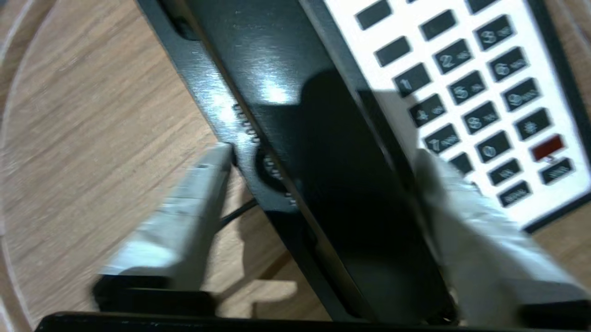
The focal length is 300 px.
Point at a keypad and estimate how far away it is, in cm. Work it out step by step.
Position in the image: (475, 92)
Edge pixels: (452, 96), (481, 79)
Apparent span = √((481 - 452)² + (96 - 79)²) = 34 px
True span ≈ 1.3 cm
Depth = focal length · true span / apparent span = 300 · 1.3 / 34 = 11.5 cm
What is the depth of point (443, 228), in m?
0.077
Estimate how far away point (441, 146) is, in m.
0.130
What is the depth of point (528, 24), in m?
0.119
